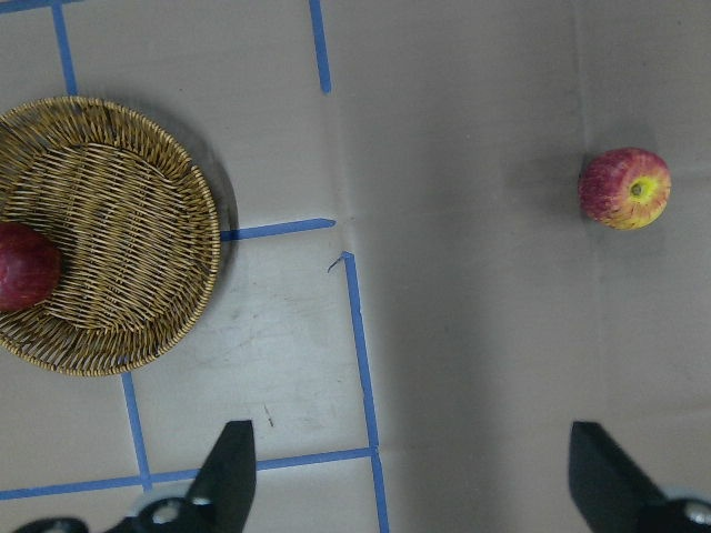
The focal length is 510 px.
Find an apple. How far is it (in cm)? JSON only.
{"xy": [626, 183], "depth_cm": 43.5}
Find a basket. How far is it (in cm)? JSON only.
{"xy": [94, 177], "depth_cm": 48.3}
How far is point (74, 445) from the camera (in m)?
0.517
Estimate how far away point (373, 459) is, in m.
0.521
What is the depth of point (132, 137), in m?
0.468
